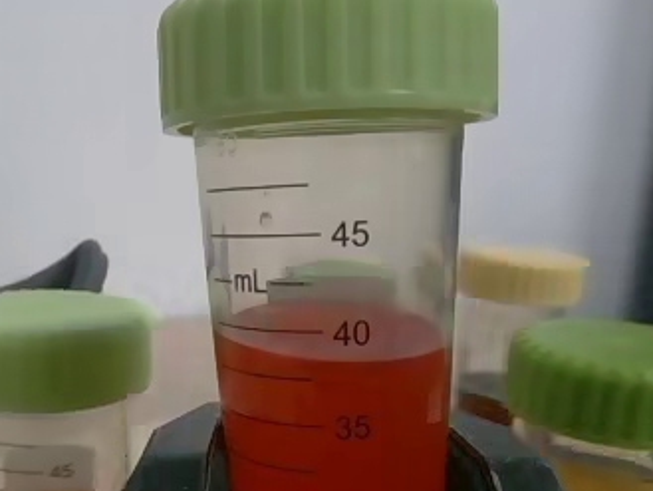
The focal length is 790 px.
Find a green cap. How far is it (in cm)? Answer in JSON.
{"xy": [330, 42], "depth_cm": 6.4}
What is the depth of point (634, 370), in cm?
11.8
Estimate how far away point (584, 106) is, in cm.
88.0
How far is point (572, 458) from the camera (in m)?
0.125
